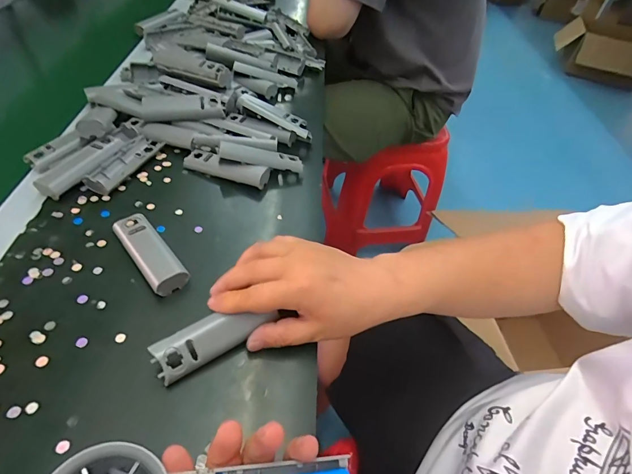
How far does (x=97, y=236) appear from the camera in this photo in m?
0.384

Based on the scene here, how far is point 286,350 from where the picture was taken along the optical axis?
0.315 m

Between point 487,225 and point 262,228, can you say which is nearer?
point 262,228

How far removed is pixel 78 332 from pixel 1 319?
0.216 ft

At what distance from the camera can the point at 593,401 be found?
0.285m

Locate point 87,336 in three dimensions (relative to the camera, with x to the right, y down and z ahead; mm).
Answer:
(-191, 83, 313)

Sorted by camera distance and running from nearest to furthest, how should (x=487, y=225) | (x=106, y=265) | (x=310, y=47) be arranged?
(x=106, y=265) → (x=310, y=47) → (x=487, y=225)

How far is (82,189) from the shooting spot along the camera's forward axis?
1.396 feet

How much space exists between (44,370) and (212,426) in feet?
0.459

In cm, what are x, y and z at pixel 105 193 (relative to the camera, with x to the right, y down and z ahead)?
(-23.6, -4.9, 41.9)

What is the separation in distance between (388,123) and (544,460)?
2.813 ft

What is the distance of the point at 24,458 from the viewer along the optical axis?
25.3 cm

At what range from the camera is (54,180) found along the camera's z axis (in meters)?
0.405

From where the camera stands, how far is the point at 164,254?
1.174ft

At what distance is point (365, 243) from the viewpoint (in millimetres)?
1333

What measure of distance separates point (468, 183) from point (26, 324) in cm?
138.8

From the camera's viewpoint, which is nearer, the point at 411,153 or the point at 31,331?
the point at 31,331

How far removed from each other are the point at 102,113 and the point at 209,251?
285 millimetres

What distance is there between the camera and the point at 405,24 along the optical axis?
2.807 ft

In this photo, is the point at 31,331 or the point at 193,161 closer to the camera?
the point at 31,331

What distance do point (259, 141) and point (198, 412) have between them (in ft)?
1.058

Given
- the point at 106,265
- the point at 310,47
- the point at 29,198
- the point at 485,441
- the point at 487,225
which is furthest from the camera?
the point at 487,225

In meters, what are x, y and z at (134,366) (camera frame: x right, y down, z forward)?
(-0.146, 0.105, 0.302)
